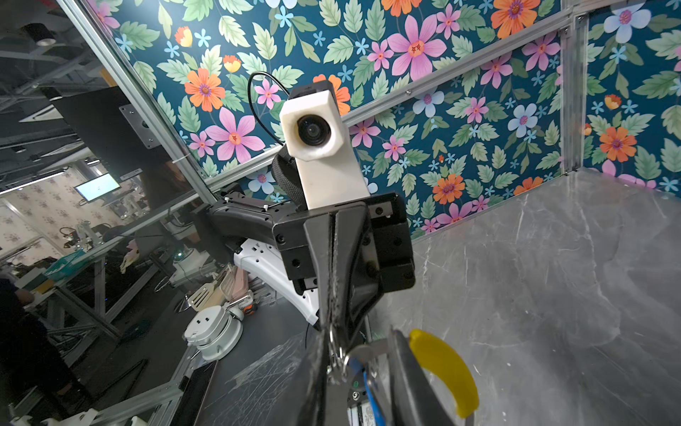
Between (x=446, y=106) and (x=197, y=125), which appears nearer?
(x=197, y=125)

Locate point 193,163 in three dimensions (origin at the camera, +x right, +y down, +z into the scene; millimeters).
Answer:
(-428, -104, 625)

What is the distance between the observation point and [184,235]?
31.49 inches

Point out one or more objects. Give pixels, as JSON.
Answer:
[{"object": "blue tag", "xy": [368, 383]}, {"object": "small split ring", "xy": [337, 354]}]

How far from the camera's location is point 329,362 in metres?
0.07

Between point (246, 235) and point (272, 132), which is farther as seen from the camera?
point (272, 132)

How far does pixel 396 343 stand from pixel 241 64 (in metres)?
0.67

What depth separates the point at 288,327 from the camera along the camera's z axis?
25.40 inches

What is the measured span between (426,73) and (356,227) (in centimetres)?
60.1

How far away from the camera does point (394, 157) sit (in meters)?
0.71

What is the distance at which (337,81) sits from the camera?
23.91 inches

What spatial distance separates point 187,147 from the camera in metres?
0.62

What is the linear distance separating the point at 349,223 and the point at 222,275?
938 mm

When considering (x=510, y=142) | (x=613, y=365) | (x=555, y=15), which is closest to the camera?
(x=613, y=365)

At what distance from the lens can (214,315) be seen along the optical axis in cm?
66.1

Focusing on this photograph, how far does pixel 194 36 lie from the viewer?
1.750ft

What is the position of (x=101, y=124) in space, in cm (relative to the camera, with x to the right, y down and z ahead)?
(-65.8, -19.5, 61.4)

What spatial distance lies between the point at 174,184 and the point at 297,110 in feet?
2.61
